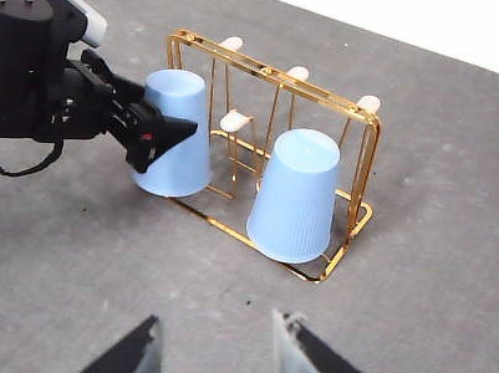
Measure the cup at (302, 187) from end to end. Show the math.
Physical span: about 12.5 cm
Endpoints: (277, 260), (322, 134)
Span in the image = sqrt((322 - 277)^2 + (260 - 134)^2) = 134 px
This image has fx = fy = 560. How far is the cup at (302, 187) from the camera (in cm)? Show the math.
Distance = focal length * physical span / span in the image = 560 * 12.5 / 134 = 52.2 cm
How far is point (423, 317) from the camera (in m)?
0.535
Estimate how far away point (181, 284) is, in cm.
55.4
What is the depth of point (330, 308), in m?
0.539
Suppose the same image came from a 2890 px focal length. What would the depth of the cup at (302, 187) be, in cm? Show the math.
Distance = focal length * physical span / span in the image = 2890 * 12.5 / 134 = 269.6 cm
